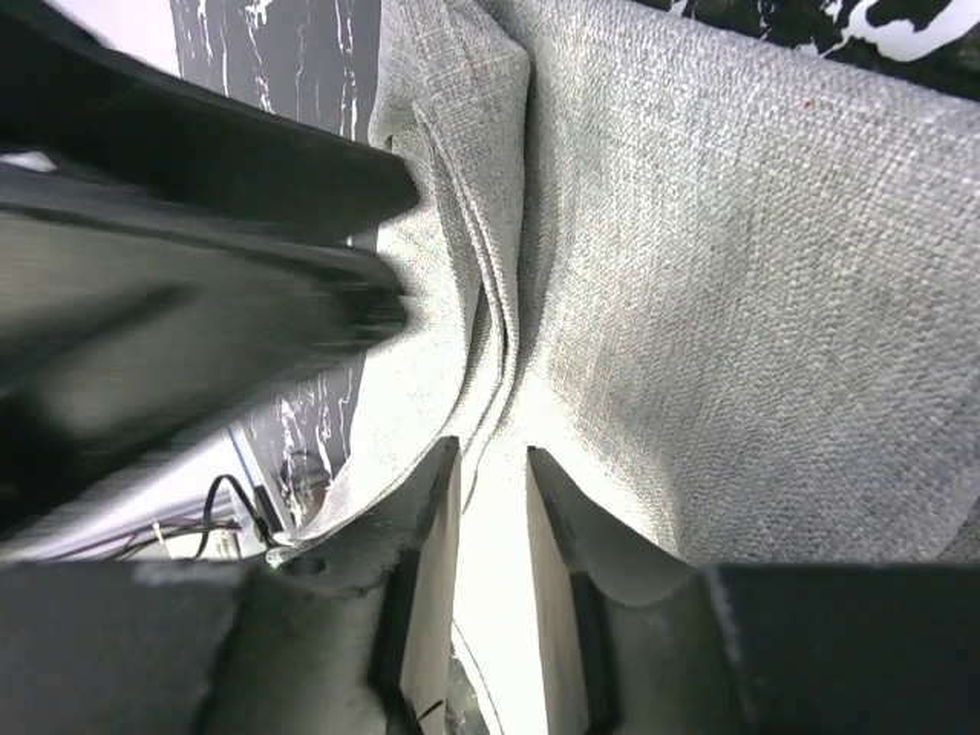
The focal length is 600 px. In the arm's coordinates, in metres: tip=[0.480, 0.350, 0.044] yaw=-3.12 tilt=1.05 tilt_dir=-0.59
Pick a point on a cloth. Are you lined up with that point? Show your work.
Cloth: pixel (685, 259)
Spot straight below the gripper: (569, 425)
Offset right in the picture ≈ 0.037 m
Offset up in the picture ≈ 0.050 m
Picture right, in the arm's axes = (cos(yaw), sin(yaw)) = (cos(-3.12), sin(-3.12)) = (-1.000, -0.022)
Picture up, in the arm's axes = (-sin(yaw), cos(yaw)) = (0.022, -1.000)
Move = offset right * picture right + offset up * picture up = 0.037 * (-1.000, -0.022) + 0.050 * (0.022, -1.000) = (-0.036, -0.051) m
Goal = tip + move = (0.480, 0.350) + (-0.036, -0.051) = (0.444, 0.299) m
Distance to move = sqrt((-0.036)^2 + (-0.051)^2) = 0.062 m
Lined up (within 0.02 m)? 0.062 >= 0.02, so no
